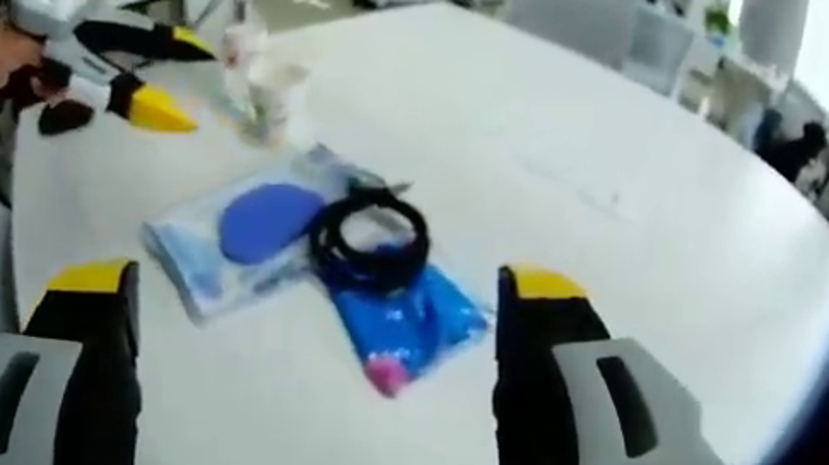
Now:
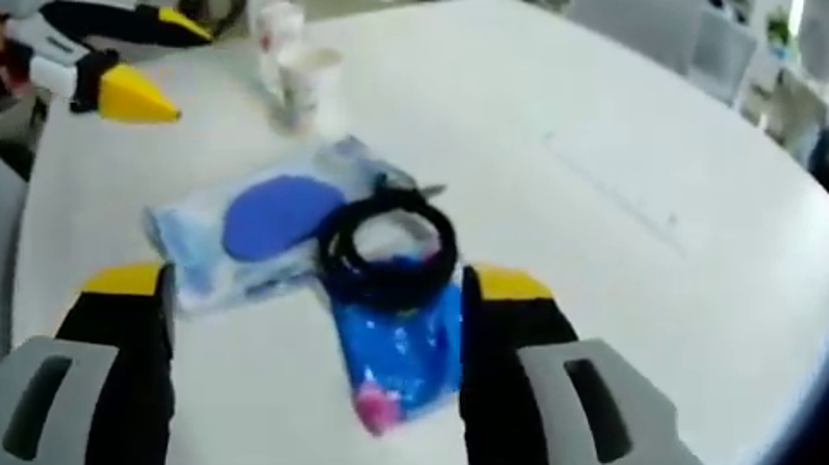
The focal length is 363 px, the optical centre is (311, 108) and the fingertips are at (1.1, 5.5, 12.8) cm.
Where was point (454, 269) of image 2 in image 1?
[427, 254]
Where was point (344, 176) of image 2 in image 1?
[320, 181]
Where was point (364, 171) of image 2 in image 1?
[338, 176]
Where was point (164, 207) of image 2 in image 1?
[161, 222]
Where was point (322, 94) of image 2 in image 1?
[292, 109]
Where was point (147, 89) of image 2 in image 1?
[167, 105]
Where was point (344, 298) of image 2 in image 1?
[339, 287]
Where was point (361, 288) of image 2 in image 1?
[354, 276]
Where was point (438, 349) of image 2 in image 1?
[427, 320]
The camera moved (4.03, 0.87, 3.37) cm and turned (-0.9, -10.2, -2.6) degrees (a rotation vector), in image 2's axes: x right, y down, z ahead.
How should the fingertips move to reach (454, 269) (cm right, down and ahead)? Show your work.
Same point in image 1: (427, 254)
Lens distortion: too large to triangulate
Depth by eye ≈ 22.2 cm
Right of the camera ≈ 9.9 cm
Down from the camera ≈ 11.2 cm
From the fingertips = (right, down, depth) − fingertips = (9.9, 11.2, 22.2) − (1.1, 5.5, 12.8) = (8.8, 5.7, 9.4) cm
Between the fingers? no
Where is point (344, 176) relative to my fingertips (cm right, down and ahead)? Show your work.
Same point in image 1: (320, 181)
Lens distortion: small
With the camera's turn undone = (320, 181) rotated by (0.9, 10.2, 2.6) degrees = (382, 178)
Disparity in x = 382 − 344 = 38 px
Pixels from centre = 382 − 311 = 71 px
Depth = (focal length × move right − pixels from centre × move ahead) / disparity = (363 × 4.03 − 71 × 3.37) / 38 = (1462.89 − 239.27) / 38 = 1223.62 / 38 = 32.2 cm
Right of the camera = (x − centre x) × depth / focal length = (344 − 311) × 32.2 / 363 = 2.9 cm
Down from the camera = (y − centre y) × depth / focal length = (176 − 108) × 32.2 / 363 = 6.0 cm
From the fingertips = (right, down, depth) − fingertips = (2.9, 6.0, 32.2) − (1.1, 5.5, 12.8) = (1.8, 0.5, 19.4) cm
Between the fingers? no
